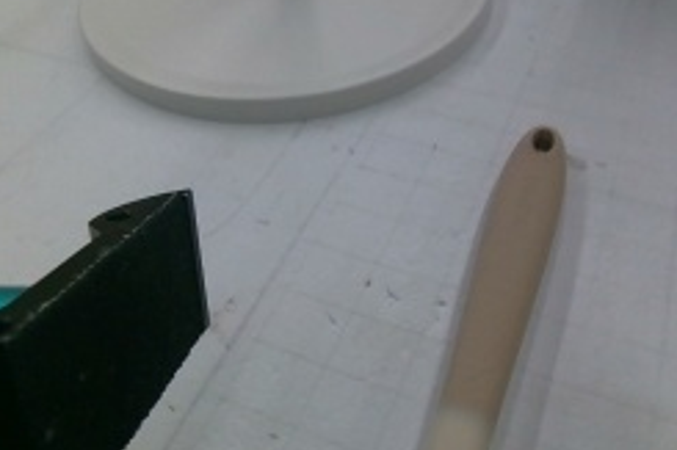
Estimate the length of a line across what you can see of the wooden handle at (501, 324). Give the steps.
Actual size: about 1.8 cm
Edges: (463, 315), (524, 331)
Apparent size = sqrt((524 - 463)^2 + (331 - 315)^2) = 63 px
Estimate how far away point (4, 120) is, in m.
0.25
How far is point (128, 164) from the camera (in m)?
0.24
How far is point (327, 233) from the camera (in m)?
0.21
